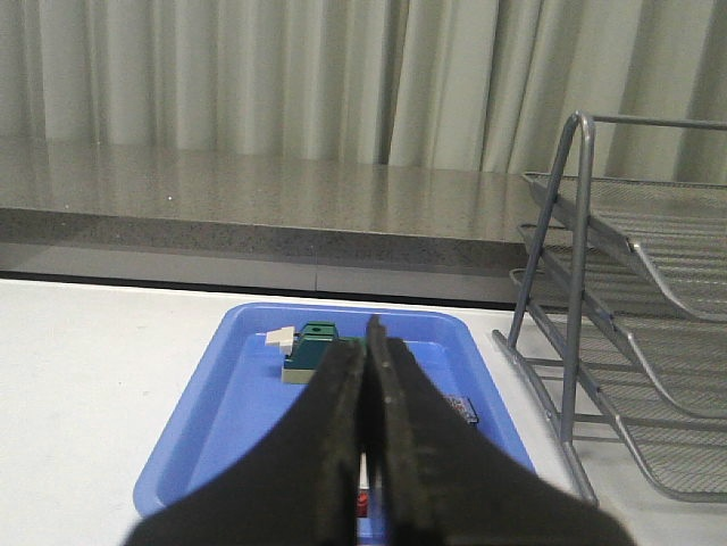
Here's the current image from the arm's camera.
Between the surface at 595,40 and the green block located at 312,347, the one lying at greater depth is the surface at 595,40.
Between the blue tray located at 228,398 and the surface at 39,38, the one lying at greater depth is the surface at 39,38.
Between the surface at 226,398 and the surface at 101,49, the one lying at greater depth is the surface at 101,49.
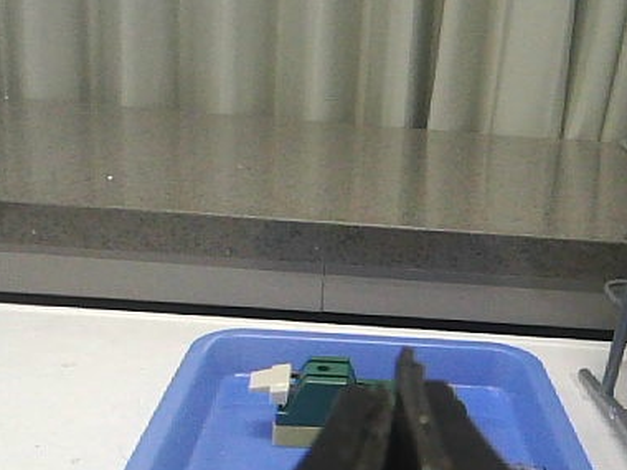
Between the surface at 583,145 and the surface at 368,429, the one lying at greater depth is the surface at 583,145.
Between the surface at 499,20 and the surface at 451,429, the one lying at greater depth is the surface at 499,20.
